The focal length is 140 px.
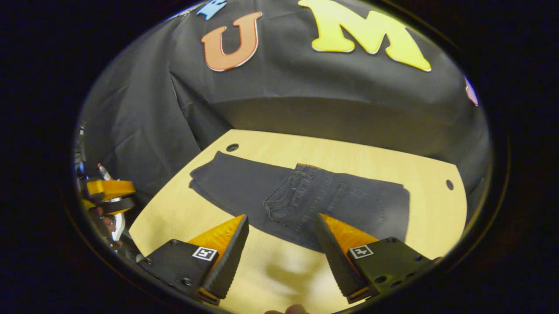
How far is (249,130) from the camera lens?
0.64 metres

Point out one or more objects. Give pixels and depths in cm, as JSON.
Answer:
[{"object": "pale wooden table", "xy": [349, 152], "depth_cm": 42.6}, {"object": "cuffs", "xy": [203, 176], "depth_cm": 41.6}, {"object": "waist", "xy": [290, 198], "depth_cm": 27.6}]

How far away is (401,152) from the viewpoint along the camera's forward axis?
0.37 metres

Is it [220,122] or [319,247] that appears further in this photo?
[220,122]

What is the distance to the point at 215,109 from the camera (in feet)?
1.88

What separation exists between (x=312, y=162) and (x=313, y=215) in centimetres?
22.0

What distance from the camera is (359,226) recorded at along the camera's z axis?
0.20m

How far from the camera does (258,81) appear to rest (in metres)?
0.39

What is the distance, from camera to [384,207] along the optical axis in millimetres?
211

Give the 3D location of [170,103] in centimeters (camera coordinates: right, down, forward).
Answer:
(-58.7, -34.8, 51.0)

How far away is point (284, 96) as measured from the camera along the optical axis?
15.82 inches

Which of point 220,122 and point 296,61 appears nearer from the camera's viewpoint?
point 296,61

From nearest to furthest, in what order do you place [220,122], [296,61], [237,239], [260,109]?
[237,239] < [296,61] < [260,109] < [220,122]

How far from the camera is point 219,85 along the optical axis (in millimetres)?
451

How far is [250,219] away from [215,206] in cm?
11.8

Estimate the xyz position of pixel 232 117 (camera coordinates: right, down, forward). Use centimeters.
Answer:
(-22.1, -22.6, 59.4)

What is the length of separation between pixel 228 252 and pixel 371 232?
0.24 meters

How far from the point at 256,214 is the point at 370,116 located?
0.43 meters
